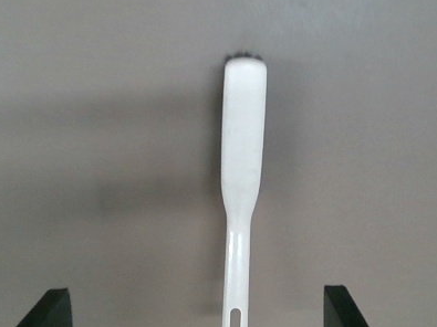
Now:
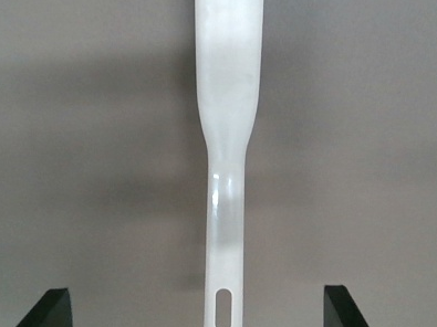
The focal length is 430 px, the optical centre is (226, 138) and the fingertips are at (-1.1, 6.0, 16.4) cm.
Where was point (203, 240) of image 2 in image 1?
[220, 276]
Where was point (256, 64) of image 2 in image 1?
[259, 164]
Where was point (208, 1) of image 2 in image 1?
[230, 127]
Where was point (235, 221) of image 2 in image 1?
[244, 263]
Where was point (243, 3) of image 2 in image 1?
[252, 127]
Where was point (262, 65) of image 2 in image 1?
[262, 158]
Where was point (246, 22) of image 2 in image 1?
[254, 140]
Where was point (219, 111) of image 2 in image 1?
[235, 191]
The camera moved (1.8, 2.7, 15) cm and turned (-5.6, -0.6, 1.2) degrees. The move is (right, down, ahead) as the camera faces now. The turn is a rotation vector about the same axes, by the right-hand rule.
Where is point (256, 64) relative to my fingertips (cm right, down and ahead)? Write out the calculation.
Match in image 1: (259, 164)
Lens distortion: small
With the camera's turn undone = (259, 164) rotated by (5.6, 0.6, -1.2) degrees = (264, 121)
Parallax in y = 121 - 64 = 57 px
Pixels from centre = 121 - 138 = -17 px
Depth = (focal length × move down - pixels from centre × move ahead) / parallax = (430 × 2.7 - (-17) × 15) / 57 = (1161 - (-255)) / 57 = 1416 / 57 = 24.8 cm
Right of the camera = (x - centre x) × depth / focal length = (256 - 226) × 24.8 / 430 = 1.7 cm
Down from the camera = (y - centre y) × depth / focal length = (64 - 138) × 24.8 / 430 = -4.3 cm
Offset = (right, down, depth) - fingertips = (1.7, -4.3, 24.8) - (-1.1, 6.0, 16.4) = (2.8, -10.3, 8.4) cm
Is that point where the fingertips would close? no
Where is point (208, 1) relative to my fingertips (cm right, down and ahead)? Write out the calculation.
Match in image 1: (230, 127)
Lens distortion: small
With the camera's turn undone = (230, 127) rotated by (5.6, 0.6, -1.2) degrees = (234, 85)
Parallax in y = 85 - 1 = 84 px
Pixels from centre = 85 - 138 = -53 px
Depth = (focal length × move down - pixels from centre × move ahead) / parallax = (430 × 2.7 - (-53) × 15) / 84 = (1161 - (-795)) / 84 = 1956 / 84 = 23.3 cm
Right of the camera = (x - centre x) × depth / focal length = (208 - 226) × 23.3 / 430 = -1.0 cm
Down from the camera = (y - centre y) × depth / focal length = (1 - 138) × 23.3 / 430 = -7.4 cm
Offset = (right, down, depth) - fingertips = (-1.0, -7.4, 23.3) - (-1.1, 6.0, 16.4) = (0.1, -13.4, 6.9) cm
Is that point where the fingertips would close? no
